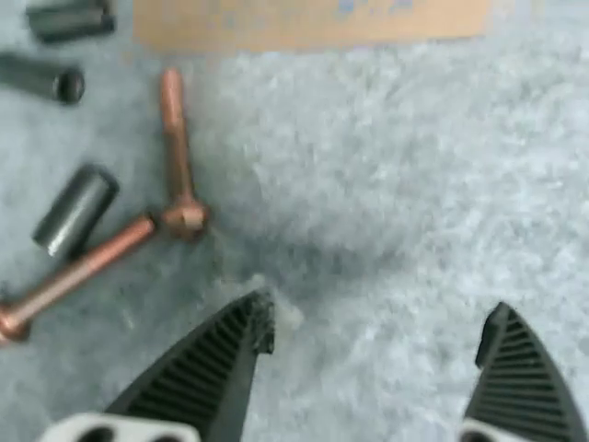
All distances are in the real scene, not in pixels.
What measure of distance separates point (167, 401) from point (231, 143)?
0.401 feet

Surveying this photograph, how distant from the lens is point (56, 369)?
164 millimetres

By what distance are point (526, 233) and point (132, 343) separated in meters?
0.162

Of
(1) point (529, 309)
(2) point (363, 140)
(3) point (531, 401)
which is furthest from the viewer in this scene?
(2) point (363, 140)

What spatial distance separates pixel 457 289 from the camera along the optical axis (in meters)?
0.162

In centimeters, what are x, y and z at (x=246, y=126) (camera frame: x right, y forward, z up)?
(-2.6, 18.4, 4.2)

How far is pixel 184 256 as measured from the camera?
172mm

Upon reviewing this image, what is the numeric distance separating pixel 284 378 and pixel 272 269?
0.042 metres

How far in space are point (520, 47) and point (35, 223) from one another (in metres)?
0.226

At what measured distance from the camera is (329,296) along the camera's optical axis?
6.48 inches

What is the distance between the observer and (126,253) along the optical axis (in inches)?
6.78

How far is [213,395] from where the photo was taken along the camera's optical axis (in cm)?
8.8

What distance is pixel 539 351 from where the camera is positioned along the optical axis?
0.094 m

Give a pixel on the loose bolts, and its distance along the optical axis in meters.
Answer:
[175,138], 0.177 meters

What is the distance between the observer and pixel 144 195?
0.179 m

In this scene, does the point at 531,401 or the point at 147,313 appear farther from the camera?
the point at 147,313

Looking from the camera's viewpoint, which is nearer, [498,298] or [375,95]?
[498,298]

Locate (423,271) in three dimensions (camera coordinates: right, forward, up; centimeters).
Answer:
(4.7, 16.5, -2.0)

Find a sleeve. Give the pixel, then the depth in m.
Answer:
(76, 210), 0.169 m

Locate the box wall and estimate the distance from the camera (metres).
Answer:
[313, 20], 0.174 metres
